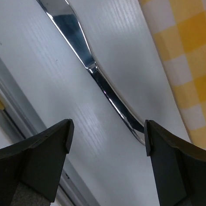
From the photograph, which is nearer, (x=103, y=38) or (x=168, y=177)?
(x=168, y=177)

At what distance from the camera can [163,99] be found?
177mm

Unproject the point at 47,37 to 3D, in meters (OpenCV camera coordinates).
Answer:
(-0.053, -0.063, 0.167)

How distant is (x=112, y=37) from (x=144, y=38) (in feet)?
0.10

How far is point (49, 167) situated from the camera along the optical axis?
10.8cm

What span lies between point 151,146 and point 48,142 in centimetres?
7.4

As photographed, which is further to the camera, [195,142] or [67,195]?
[67,195]

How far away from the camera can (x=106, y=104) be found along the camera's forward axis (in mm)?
185

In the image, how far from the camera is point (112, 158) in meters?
0.21

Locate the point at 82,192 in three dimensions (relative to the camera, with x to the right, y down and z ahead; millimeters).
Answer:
(-27, 121, 234)

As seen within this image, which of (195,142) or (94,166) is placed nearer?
(195,142)

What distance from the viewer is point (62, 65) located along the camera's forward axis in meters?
0.17

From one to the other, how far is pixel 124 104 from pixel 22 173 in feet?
0.41

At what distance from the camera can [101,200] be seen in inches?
9.30

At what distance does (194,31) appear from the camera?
13.9 cm

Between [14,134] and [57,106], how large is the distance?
6.7 centimetres

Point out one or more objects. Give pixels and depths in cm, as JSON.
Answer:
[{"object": "knife", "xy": [73, 37], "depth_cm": 16.4}]

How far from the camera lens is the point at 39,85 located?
0.608 ft
